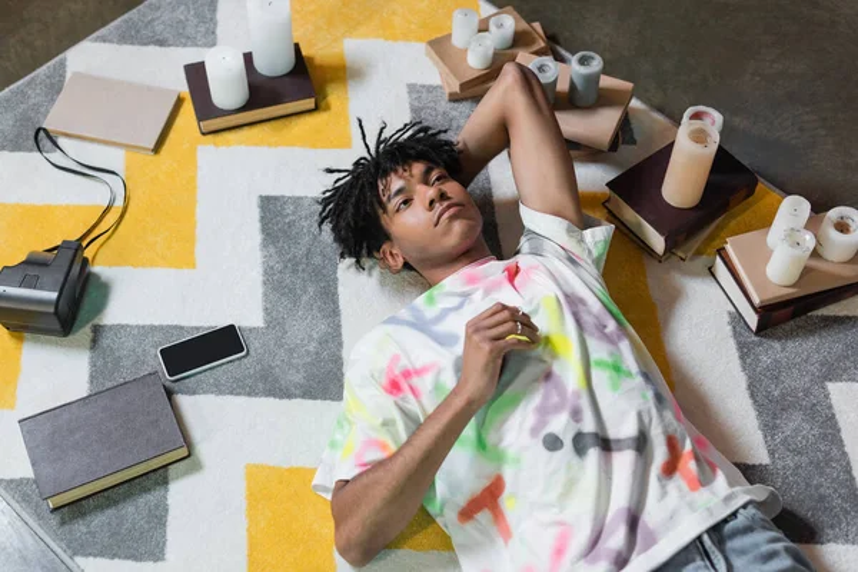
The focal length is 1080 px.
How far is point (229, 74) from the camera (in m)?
2.20
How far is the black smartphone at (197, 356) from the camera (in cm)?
195.8
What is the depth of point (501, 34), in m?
2.35
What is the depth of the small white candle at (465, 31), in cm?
233.8
